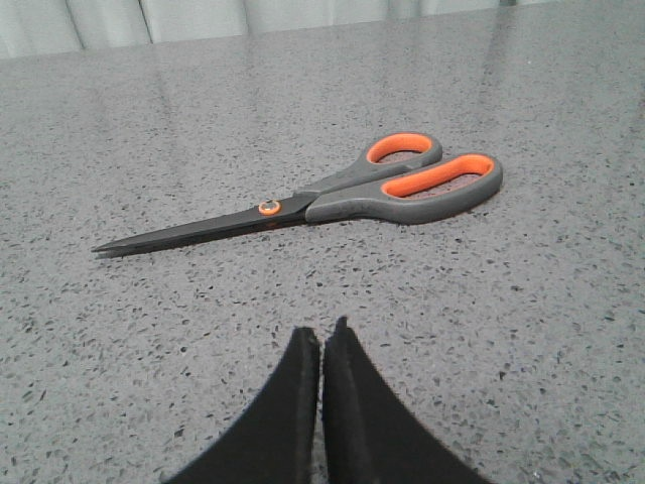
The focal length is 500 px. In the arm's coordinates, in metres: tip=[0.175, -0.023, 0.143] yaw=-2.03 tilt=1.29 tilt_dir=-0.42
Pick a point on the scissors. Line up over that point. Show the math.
Scissors: pixel (343, 192)
Spot straight below the gripper: (338, 455)
Gap right in the picture ≈ 0.006 m
Gap up in the picture ≈ 0.127 m
Picture right, in the arm's axes = (cos(yaw), sin(yaw)) = (cos(-2.03), sin(-2.03)) = (-0.443, -0.896)
Picture up, in the arm's axes = (-sin(yaw), cos(yaw)) = (0.896, -0.443)
Move = gap right × picture right + gap up × picture up = 0.006 × (-0.443, -0.896) + 0.127 × (0.896, -0.443) = (0.111, -0.062) m
Target = tip + move = (0.175, -0.023) + (0.111, -0.062) = (0.286, -0.085) m
Length of the move = √(0.111² + (-0.062)²) = 0.127 m
Already lined up (within 0.02 m)? 0.127 ≥ 0.02, so no
